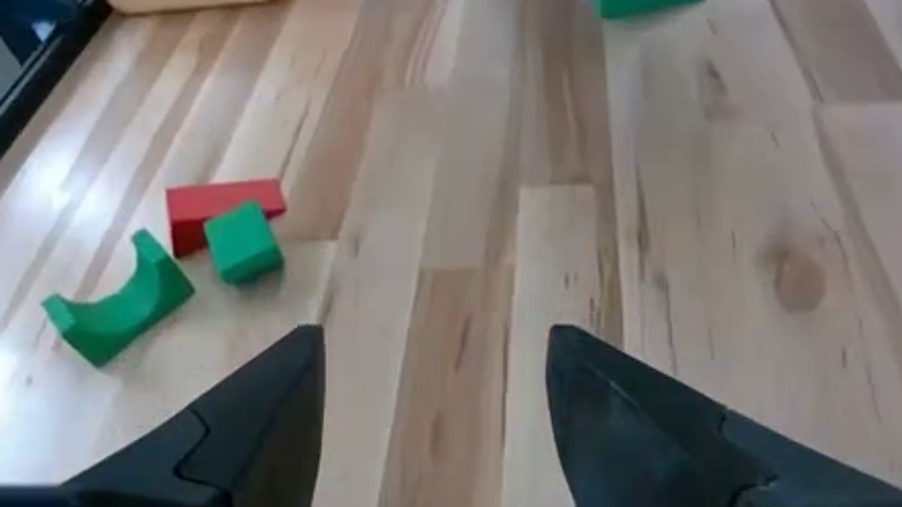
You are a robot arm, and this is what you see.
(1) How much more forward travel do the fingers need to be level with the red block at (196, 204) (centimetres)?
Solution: 23.5 cm
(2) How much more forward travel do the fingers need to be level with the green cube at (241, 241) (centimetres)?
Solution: 20.1 cm
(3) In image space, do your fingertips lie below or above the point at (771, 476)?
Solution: above
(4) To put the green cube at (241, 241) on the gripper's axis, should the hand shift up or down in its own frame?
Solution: down
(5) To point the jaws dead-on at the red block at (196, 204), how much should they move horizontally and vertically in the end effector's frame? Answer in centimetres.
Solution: left: 10.9 cm, down: 4.3 cm
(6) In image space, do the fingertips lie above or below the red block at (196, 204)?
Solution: below
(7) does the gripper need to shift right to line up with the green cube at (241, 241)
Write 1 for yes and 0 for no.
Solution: 0
